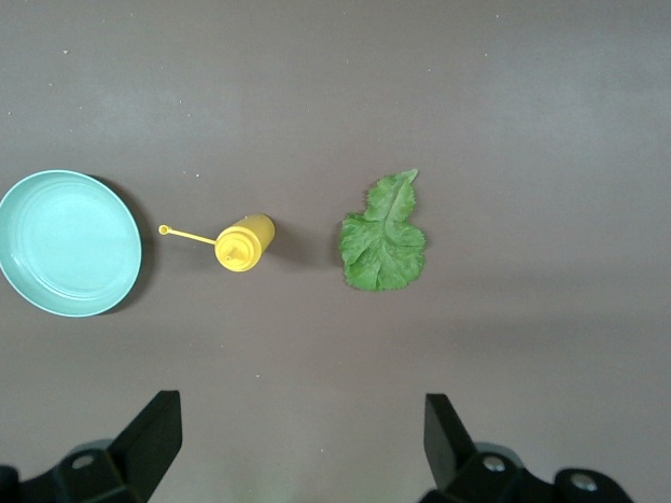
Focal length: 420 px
Check: the surface at column 623, row 124 nearer than 30cm to camera? Answer yes or no. no
The surface at column 15, row 130 is how far from the camera? I need it in cm. 54.6cm
Give the depth of the surface at column 379, row 352 relative to the camera. I need it in cm. 59.4cm
Distance of the surface at column 391, row 407 from the lens? I need it in cm. 61.0cm
Along the viewing direction, how far away is the surface at column 586, row 305? I need it in cm. 57.5cm
What's the range from the camera to the surface at column 156, row 284? I need it in cm. 58.2cm
please estimate depth for the surface at column 475, row 357
I need it in cm. 59.2cm
Measure the straight-line distance from the surface at column 586, row 305 to the surface at column 379, row 352. I need it in cm. 29.5cm
